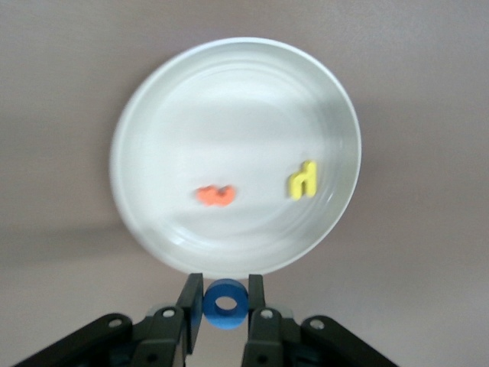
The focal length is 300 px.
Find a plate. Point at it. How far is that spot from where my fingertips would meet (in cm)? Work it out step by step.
Where the fingertips would meet: at (226, 292), depth: about 16.4 cm
Plate: at (237, 151), depth: about 24.8 cm
Forward = object depth - fingertip depth = 24.8 - 16.4 = 8.4 cm
Right of the fingertips: about 0.3 cm
Down from the fingertips: about -8.8 cm
Total distance = sqrt(forward^2 + right^2 + down^2) = sqrt(8.4^2 + 0.3^2 + (-8.8)^2) = 12.2 cm
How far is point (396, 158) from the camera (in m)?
0.290
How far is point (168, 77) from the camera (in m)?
0.201
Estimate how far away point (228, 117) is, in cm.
23.6
